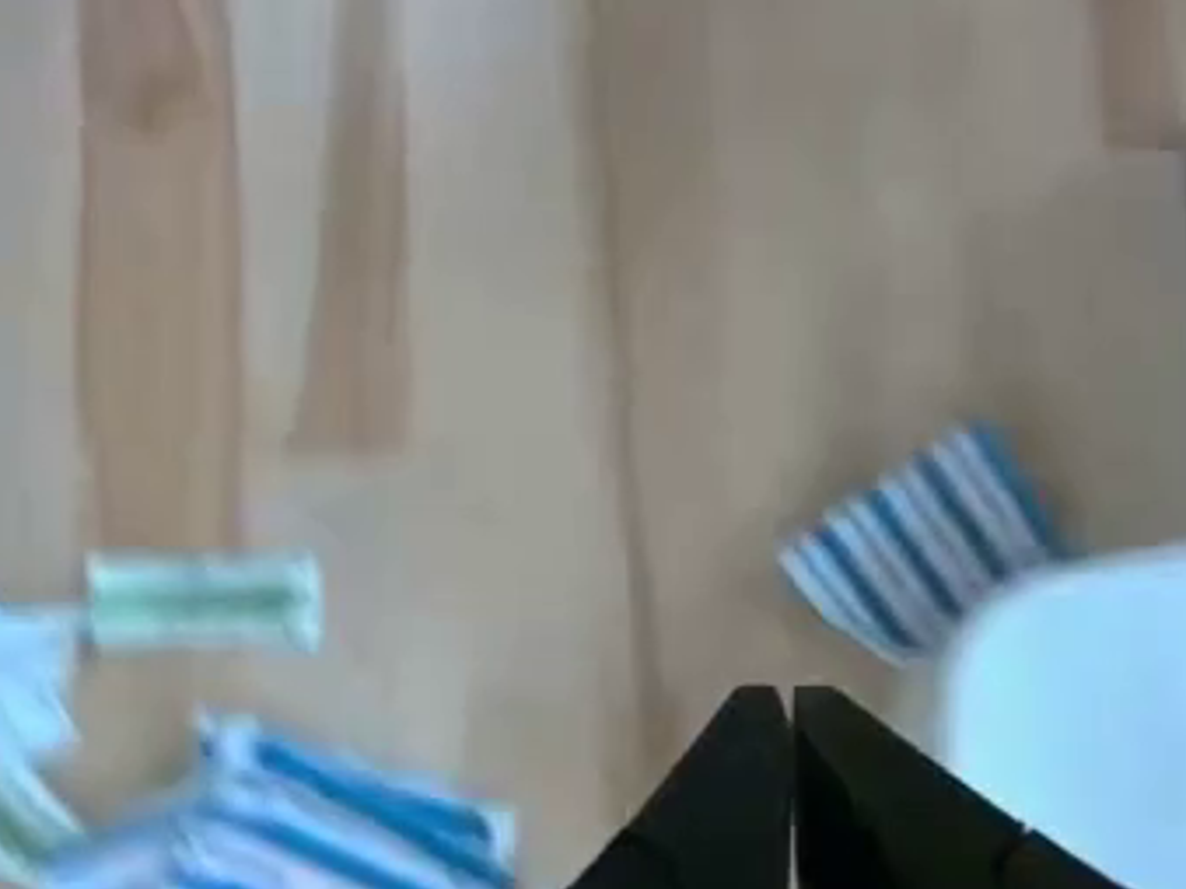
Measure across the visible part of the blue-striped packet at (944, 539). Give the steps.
Actual size ≈ 6.8 cm
Endpoints: (825, 619), (1028, 483)
Apparent size = sqrt((1028 - 825)^2 + (619 - 483)^2) = 244 px
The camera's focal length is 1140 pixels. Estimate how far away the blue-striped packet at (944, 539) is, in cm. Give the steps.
Depth = focal length * actual size / apparent size = 1140 * 6.8 / 244 = 31.8 cm
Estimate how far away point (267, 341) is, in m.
0.301
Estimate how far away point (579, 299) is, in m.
0.309
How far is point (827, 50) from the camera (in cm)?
32.3
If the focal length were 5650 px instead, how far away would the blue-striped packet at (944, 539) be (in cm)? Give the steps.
Depth = focal length * actual size / apparent size = 5650 * 6.8 / 244 = 157.5 cm
